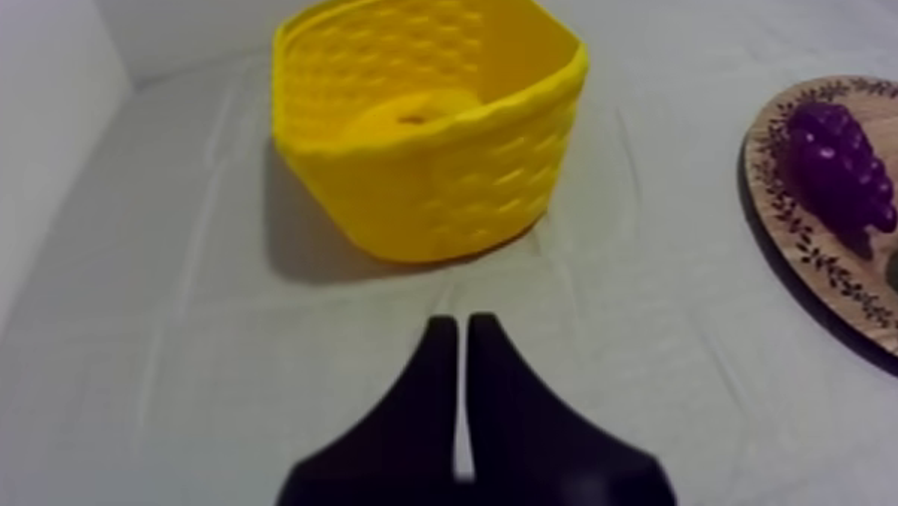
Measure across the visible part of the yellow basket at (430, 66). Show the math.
Real size: about 18.0 cm
Edge pixels: (273, 117), (573, 117)
Size in the image = 573 - 273 = 300 px
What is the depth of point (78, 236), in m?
0.489
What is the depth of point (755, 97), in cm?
46.1
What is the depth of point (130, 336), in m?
0.382
